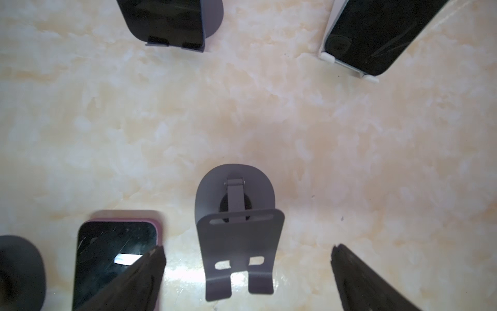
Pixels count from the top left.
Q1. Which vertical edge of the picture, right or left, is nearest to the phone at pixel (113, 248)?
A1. Left.

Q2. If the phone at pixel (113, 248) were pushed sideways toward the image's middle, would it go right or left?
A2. Right.

